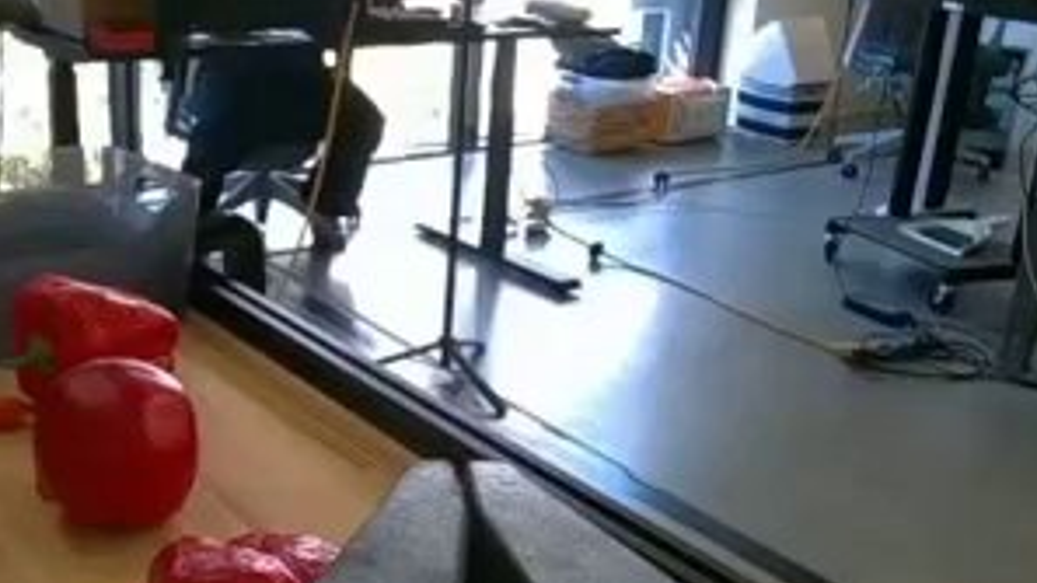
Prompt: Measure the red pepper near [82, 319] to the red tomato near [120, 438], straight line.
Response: My estimate is 10.4 cm.

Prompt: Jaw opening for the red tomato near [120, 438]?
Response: 6.2 cm, roughly.

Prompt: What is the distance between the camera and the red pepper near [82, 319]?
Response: That's 51.7 cm.

